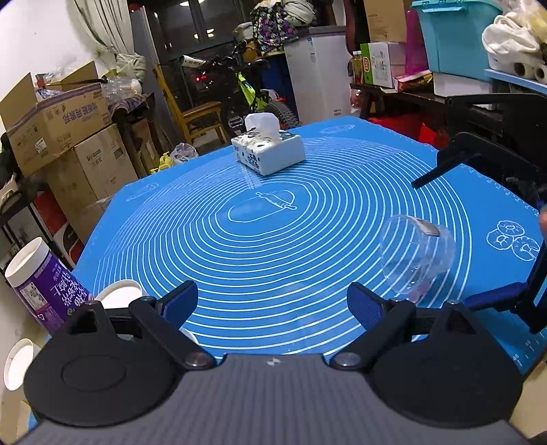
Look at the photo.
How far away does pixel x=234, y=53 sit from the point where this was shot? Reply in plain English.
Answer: In camera coordinates, pixel x=234, y=53 has a depth of 130 cm.
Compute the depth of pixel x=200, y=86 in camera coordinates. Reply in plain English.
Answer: From the lens, pixel x=200, y=86 is about 266 cm away.
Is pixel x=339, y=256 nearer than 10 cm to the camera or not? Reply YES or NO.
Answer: NO
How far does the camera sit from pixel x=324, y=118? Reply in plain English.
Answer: In camera coordinates, pixel x=324, y=118 has a depth of 150 cm.
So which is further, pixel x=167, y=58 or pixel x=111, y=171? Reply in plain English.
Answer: Looking at pixel x=167, y=58 and pixel x=111, y=171, the one further back is pixel x=167, y=58.
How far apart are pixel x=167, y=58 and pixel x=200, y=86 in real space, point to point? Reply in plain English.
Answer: The 3D distance between pixel x=167, y=58 and pixel x=200, y=86 comes to 58 cm.
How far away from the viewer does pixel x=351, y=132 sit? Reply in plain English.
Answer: The estimated depth of pixel x=351, y=132 from the camera is 54 cm.
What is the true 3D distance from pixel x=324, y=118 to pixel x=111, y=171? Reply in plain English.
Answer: The Euclidean distance from pixel x=324, y=118 to pixel x=111, y=171 measures 126 cm.
